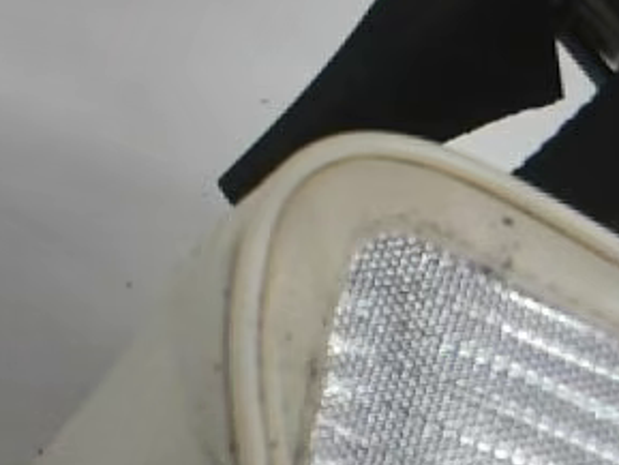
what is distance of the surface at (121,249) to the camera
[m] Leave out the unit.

0.220

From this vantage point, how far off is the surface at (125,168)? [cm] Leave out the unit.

22.5

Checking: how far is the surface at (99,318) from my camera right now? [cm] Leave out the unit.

21.3

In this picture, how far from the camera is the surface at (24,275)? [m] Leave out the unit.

0.209

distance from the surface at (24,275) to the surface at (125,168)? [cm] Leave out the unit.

3.3

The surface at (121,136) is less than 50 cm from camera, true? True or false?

true

